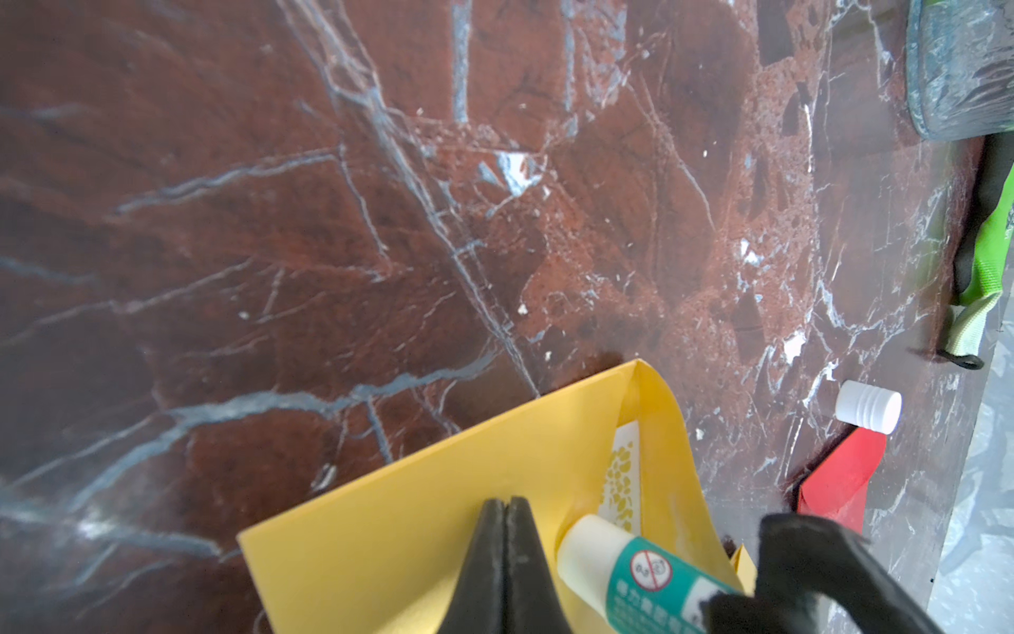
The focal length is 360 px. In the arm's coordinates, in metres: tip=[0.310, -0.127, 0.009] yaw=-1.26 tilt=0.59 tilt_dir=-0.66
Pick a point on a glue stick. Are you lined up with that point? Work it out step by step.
Glue stick: at (631, 571)
Spot straight below the gripper: (496, 505)
Error right in the picture ~ 0.023 m
Error up in the picture ~ -0.008 m
Picture right, in the arm's axes = (cos(yaw), sin(yaw)) = (cos(-1.26), sin(-1.26)) = (0.306, -0.952)
Picture up, in the arm's axes = (-sin(yaw), cos(yaw)) = (0.952, 0.306)
Move = error right * picture right + error up * picture up = 0.023 * (0.306, -0.952) + (-0.008) * (0.952, 0.306) = (-0.001, -0.024) m
Target = tip + move = (0.310, -0.127) + (-0.001, -0.024) = (0.309, -0.151) m
Distance to move = sqrt((-0.001)**2 + (-0.024)**2) = 0.024 m
Lined up (within 0.02 m)? 0.024 >= 0.02, so no
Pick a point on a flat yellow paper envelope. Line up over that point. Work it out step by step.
Flat yellow paper envelope: at (439, 494)
Spot straight below the gripper: (496, 505)
Error right in the picture ~ -0.018 m
Error up in the picture ~ 0.010 m
Picture right, in the arm's axes = (cos(yaw), sin(yaw)) = (cos(-1.26), sin(-1.26)) = (0.306, -0.952)
Picture up, in the arm's axes = (-sin(yaw), cos(yaw)) = (0.952, 0.306)
Move = error right * picture right + error up * picture up = -0.018 * (0.306, -0.952) + 0.010 * (0.952, 0.306) = (0.004, 0.020) m
Target = tip + move = (0.310, -0.127) + (0.004, 0.020) = (0.314, -0.107) m
Distance to move = sqrt(0.004**2 + 0.020**2) = 0.02040 m
Lined up already (within 0.02 m)? 0.02040 >= 0.02, so no
